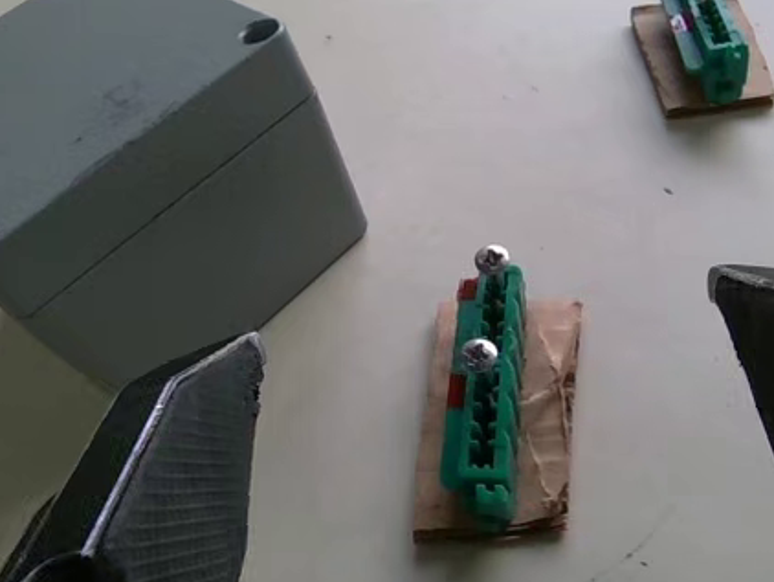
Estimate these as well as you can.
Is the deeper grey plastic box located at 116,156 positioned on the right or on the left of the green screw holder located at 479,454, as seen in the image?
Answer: left
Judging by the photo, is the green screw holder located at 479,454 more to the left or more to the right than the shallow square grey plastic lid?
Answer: right
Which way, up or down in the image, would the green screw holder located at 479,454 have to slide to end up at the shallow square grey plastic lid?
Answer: up
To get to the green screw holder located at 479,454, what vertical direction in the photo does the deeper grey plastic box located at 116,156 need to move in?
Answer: down
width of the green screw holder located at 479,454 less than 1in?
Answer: yes
